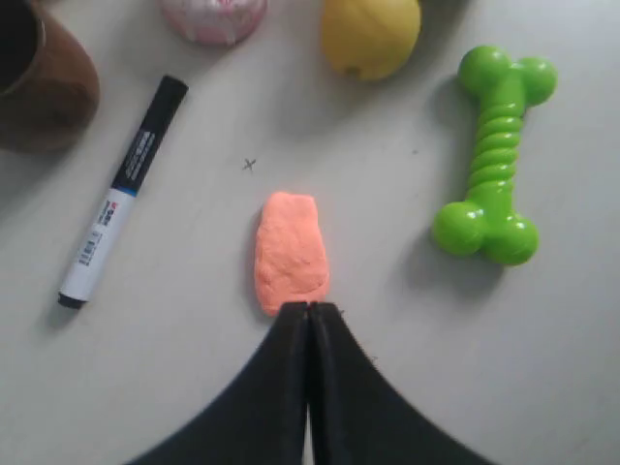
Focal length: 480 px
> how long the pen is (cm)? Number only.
14.2
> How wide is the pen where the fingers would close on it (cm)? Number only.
1.4
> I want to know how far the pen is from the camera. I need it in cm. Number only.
26.8
